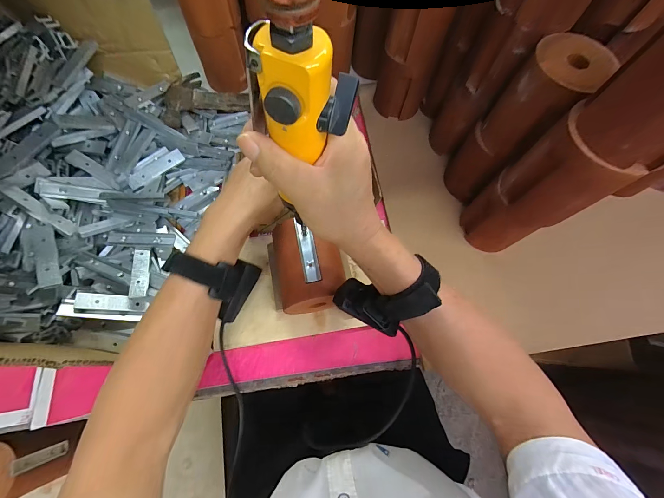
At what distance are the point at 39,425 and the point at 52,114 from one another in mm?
369

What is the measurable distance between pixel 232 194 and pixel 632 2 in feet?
1.359

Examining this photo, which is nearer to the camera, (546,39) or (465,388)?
(465,388)

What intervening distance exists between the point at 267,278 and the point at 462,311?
24.3cm

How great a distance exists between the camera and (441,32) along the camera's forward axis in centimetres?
36.0

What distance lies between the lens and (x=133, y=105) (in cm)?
41.9

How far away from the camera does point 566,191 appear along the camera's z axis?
0.262 metres

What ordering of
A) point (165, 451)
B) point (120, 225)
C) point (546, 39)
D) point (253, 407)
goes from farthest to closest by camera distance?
point (253, 407)
point (120, 225)
point (546, 39)
point (165, 451)

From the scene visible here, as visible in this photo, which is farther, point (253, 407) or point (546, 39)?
point (253, 407)

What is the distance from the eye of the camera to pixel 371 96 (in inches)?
19.86

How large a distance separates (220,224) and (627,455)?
0.893 m

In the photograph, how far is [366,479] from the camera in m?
0.292

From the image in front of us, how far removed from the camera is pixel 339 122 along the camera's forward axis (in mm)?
162

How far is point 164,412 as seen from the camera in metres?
0.233

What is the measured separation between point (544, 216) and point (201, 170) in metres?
0.447

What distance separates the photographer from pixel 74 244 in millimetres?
347

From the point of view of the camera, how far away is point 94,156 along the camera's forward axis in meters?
0.401

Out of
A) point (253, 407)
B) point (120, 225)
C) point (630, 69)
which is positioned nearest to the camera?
point (630, 69)

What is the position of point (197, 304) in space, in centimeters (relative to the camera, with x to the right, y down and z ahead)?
(-11.9, 4.9, 25.5)

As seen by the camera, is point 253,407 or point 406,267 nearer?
point 406,267

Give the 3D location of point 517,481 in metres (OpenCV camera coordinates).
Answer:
(0.138, 0.172, 0.215)

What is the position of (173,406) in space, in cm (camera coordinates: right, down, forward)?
(-13.1, 13.0, 24.0)

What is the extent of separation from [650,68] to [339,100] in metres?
0.205
